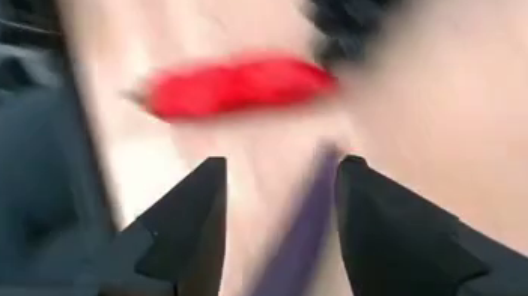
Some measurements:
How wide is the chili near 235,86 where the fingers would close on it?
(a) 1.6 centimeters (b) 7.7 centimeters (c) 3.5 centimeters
(c)
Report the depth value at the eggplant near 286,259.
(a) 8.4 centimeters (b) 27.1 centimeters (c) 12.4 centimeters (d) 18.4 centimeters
(b)
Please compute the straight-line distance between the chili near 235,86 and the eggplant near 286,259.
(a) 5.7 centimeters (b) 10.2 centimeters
(b)
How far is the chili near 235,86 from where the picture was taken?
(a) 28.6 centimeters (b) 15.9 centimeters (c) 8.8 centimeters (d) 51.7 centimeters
(a)
